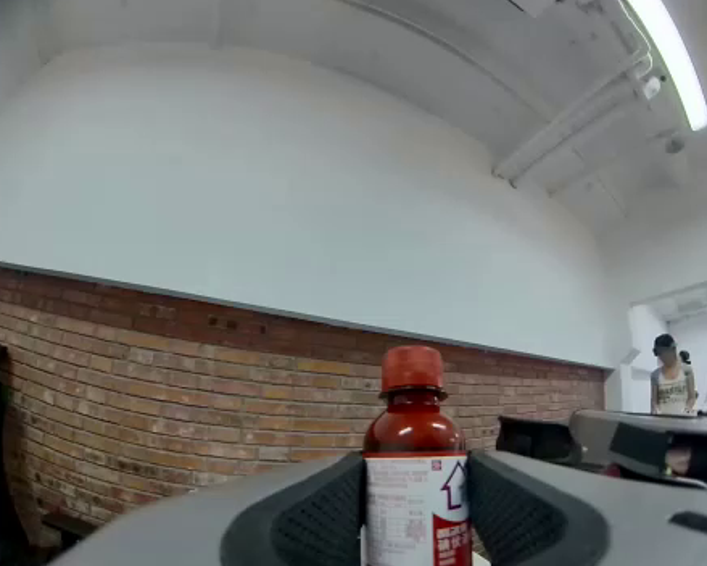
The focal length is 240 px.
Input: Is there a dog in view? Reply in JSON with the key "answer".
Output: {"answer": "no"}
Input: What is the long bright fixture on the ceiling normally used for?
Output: Lighting the room
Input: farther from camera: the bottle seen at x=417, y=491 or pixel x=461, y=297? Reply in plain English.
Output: As for the bottle seen at x=417, y=491 and pixel x=461, y=297, the farther away is pixel x=461, y=297.
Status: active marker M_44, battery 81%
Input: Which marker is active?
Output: M_44
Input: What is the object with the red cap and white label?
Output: It is a reddish-brown bottle.
